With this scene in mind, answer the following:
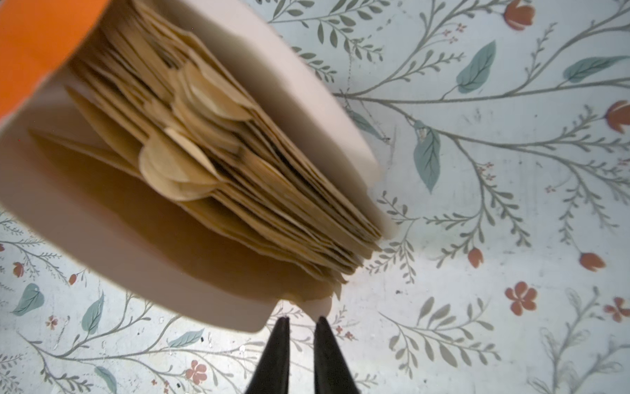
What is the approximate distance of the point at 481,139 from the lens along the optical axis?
142mm

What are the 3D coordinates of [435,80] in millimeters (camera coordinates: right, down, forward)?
(72, -66, 145)

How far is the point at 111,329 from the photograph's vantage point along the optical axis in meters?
0.167

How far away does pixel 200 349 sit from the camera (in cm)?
16.0

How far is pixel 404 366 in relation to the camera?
5.76 inches

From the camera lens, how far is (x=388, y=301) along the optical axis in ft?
0.484

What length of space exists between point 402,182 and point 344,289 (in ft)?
0.237

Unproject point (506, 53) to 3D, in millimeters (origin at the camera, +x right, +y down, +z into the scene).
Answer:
(110, -77, 141)

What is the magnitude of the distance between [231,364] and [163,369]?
0.172 ft

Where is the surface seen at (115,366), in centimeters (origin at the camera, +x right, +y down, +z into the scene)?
(-14.9, 11.8, 16.7)

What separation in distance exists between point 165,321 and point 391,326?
155 mm

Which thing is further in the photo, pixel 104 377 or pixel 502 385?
pixel 104 377

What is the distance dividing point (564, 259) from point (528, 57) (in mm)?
108

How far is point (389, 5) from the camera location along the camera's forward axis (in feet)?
0.484

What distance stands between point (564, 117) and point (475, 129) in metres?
0.045

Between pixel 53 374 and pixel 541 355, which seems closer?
pixel 541 355

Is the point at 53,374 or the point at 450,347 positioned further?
the point at 53,374

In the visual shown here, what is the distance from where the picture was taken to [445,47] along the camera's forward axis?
0.144 m

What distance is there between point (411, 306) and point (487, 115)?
0.114 m

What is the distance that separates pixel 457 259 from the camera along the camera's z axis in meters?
0.143

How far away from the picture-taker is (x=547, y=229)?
5.46 inches
